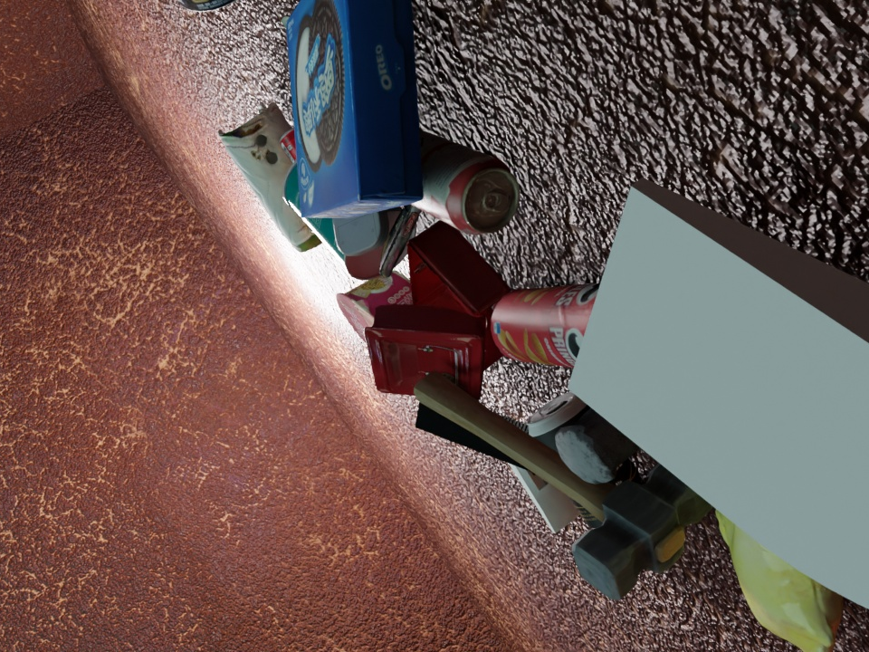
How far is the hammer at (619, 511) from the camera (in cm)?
75.4
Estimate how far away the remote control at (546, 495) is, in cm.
103.6
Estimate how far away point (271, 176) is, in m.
1.142
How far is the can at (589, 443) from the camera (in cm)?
82.5
